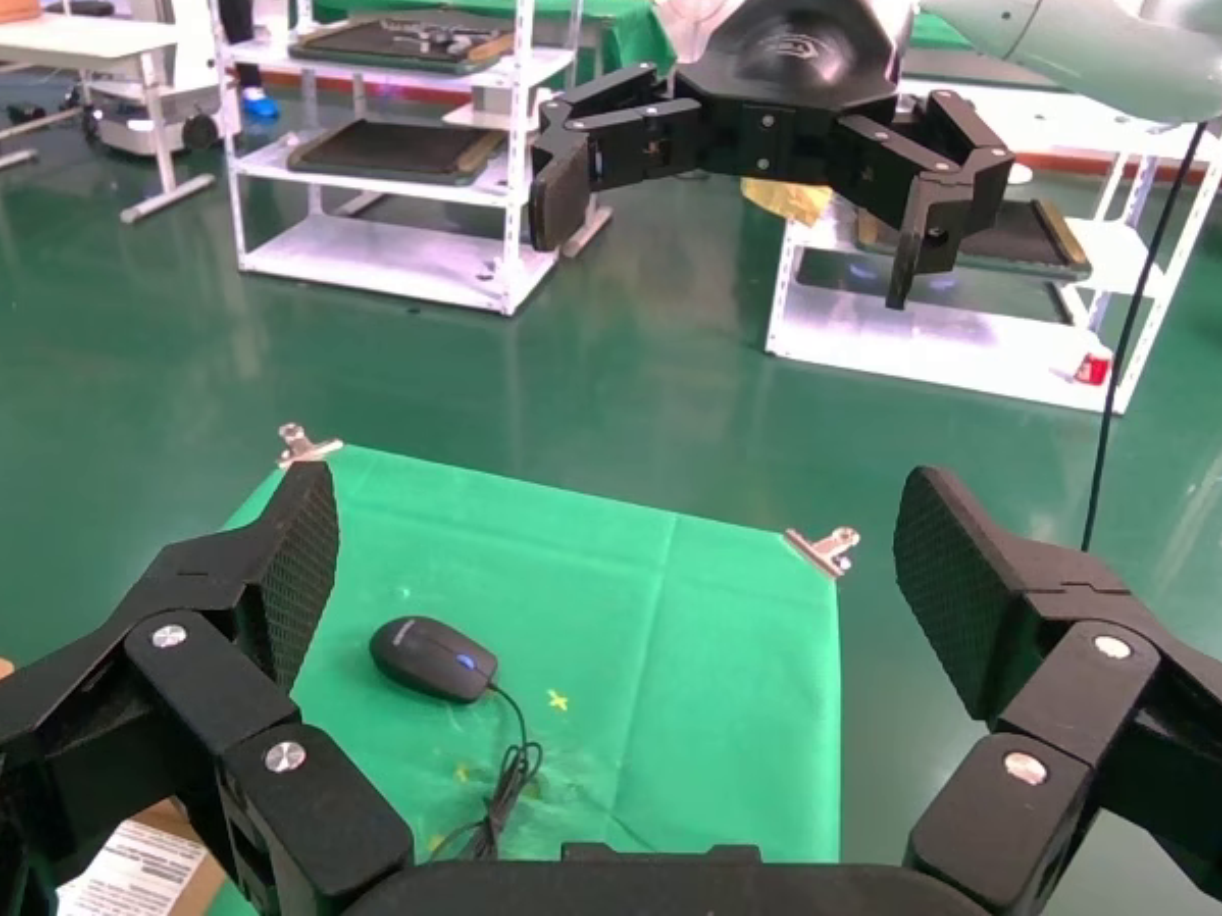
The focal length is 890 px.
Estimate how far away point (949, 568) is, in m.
0.139
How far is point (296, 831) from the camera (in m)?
0.078
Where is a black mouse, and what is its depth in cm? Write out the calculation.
Pixel: (431, 659)
Opposite edges: (373, 634), (490, 681)
Apparent size = sqrt((490 - 373)^2 + (681 - 634)^2) = 126 px
True size: about 10.2 cm
Distance = focal length * true size / apparent size = 890 * 10.2 / 126 = 72.0 cm
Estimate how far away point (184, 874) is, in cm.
56.9
